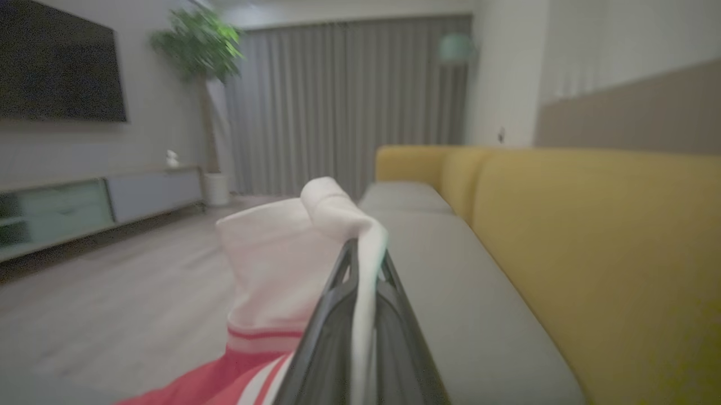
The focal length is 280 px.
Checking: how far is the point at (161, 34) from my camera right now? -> 2.42 metres
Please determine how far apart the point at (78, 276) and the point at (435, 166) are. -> 2.56 metres
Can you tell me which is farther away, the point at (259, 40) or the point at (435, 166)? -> The point at (259, 40)
